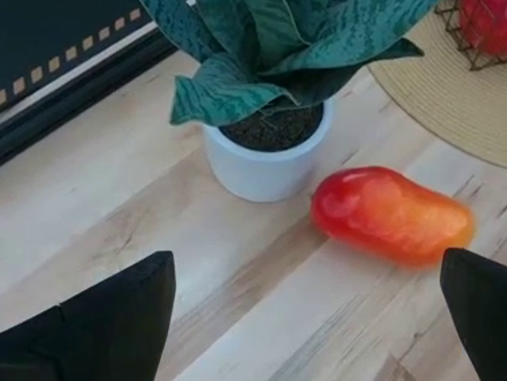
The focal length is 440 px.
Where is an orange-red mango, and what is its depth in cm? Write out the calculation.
Pixel: (393, 212)
Edges: (319, 185), (464, 247)
Apparent span = sqrt((464 - 319)^2 + (247 - 185)^2) = 158 px
Actual span ≈ 11.1 cm
Depth = focal length * actual span / apparent span = 440 * 11.1 / 158 = 30.9 cm
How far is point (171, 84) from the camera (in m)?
0.399
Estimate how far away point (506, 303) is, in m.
0.081
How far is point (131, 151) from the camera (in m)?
0.371
